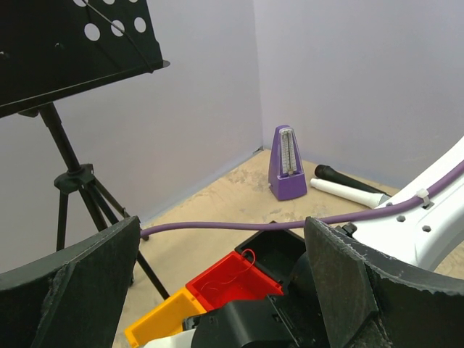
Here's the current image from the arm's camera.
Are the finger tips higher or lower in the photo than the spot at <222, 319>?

Higher.

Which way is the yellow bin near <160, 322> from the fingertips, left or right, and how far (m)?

Left: 0.124 meters.

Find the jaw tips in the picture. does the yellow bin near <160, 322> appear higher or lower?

Lower.

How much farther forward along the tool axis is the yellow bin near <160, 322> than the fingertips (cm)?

5.6 centimeters.

